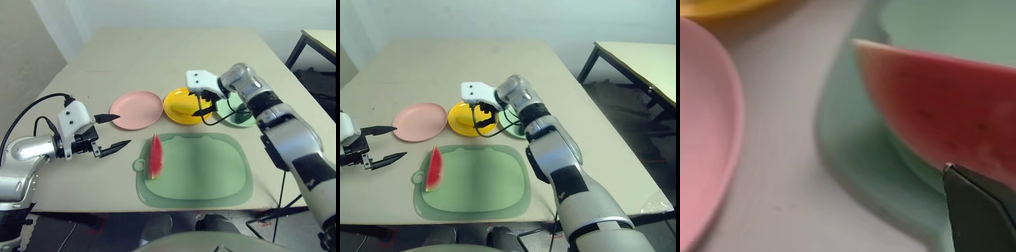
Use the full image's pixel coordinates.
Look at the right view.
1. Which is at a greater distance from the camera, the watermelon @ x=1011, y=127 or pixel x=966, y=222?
watermelon @ x=1011, y=127
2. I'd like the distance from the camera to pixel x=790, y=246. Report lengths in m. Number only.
0.232
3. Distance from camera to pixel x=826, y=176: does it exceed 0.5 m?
No
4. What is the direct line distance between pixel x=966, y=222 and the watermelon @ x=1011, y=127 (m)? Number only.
0.077
